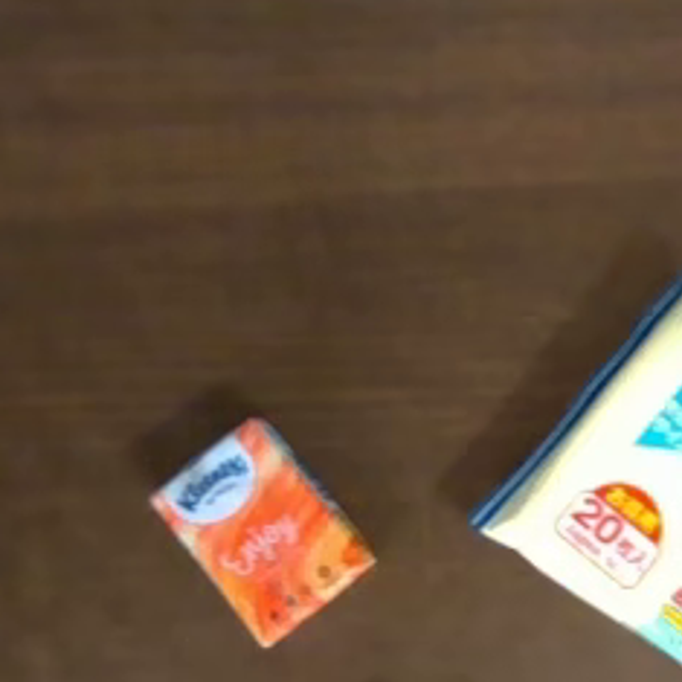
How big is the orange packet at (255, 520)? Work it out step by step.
Physical size ≈ 7.4 cm
Endpoints: (203, 453), (321, 604)
Apparent size = √((321 − 203)² + (604 − 453)²) = 192 px
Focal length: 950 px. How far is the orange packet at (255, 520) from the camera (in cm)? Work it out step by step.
Distance from the camera = focal length × physical size ÷ apparent size = 950 × 7.4 ÷ 192 = 36.6 cm
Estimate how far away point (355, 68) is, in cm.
39.8
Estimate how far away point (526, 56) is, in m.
0.397
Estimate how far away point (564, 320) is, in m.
0.392
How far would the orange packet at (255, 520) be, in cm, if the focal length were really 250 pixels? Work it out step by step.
Distance from the camera = focal length × physical size ÷ apparent size = 250 × 7.4 ÷ 192 = 9.6 cm
